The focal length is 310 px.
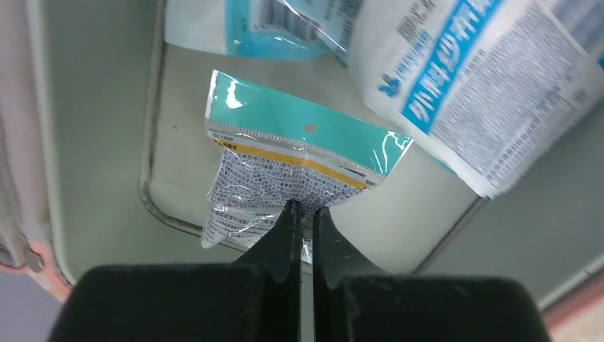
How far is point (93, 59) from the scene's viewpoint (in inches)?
4.81

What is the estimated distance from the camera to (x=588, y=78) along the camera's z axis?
13.0 cm

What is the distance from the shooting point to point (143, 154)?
205mm

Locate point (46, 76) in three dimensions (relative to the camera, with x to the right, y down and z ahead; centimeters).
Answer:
(-8.8, -3.2, 10.3)

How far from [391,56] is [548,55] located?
2.65 inches

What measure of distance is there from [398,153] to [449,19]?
0.053 metres

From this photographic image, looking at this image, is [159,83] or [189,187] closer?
[159,83]

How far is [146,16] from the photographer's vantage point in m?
0.146

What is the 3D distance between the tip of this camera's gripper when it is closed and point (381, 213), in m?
0.078

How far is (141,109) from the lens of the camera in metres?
0.178

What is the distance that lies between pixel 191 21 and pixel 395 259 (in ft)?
0.660

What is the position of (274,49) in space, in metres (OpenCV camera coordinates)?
(-0.015, -0.055, 0.138)

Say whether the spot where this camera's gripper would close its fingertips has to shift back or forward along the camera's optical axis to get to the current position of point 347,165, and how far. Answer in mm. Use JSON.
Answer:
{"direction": "back", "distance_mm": 25}

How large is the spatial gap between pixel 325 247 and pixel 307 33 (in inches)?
3.55

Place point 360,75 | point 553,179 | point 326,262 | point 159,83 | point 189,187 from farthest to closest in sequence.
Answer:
1. point 189,187
2. point 159,83
3. point 553,179
4. point 360,75
5. point 326,262

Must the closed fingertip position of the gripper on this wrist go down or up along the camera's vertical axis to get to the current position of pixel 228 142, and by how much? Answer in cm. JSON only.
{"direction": "up", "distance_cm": 3.1}

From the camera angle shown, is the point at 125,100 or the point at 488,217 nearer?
the point at 125,100

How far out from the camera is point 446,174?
19.0 cm

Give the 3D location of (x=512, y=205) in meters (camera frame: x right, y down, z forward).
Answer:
(0.111, 0.019, 0.164)

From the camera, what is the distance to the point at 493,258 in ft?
0.534

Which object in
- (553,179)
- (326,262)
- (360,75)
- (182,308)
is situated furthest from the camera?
(553,179)

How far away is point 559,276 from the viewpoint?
128 mm

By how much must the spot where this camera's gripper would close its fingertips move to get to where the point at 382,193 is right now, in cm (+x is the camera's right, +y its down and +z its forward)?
(4.9, -0.5, 5.1)

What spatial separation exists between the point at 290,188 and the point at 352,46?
0.208ft

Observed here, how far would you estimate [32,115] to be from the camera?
0.357 ft

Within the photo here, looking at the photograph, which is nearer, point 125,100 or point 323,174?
point 323,174

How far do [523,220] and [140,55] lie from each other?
0.690 ft
